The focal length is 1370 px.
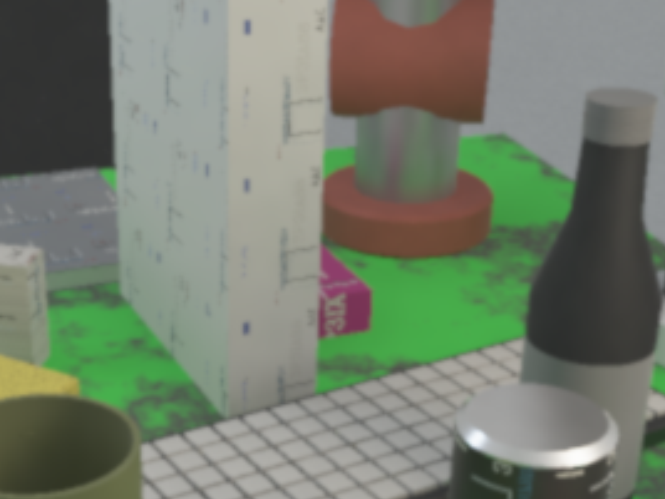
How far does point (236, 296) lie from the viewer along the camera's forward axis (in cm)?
77.6

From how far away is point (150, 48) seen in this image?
0.834m

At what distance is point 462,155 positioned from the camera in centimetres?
127.5

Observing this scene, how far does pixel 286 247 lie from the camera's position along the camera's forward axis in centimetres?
77.9

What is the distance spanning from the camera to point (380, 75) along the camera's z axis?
1.009 metres

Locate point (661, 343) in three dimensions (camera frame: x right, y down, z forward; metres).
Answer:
(0.204, 0.060, 0.884)

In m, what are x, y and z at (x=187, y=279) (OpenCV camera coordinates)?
(-0.088, 0.018, 0.834)

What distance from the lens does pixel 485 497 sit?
56.3 cm

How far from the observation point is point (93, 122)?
2737 mm

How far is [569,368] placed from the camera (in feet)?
2.101

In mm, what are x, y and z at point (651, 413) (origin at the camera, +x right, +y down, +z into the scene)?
(180, 94, 802)

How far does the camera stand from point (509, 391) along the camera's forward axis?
0.597 meters
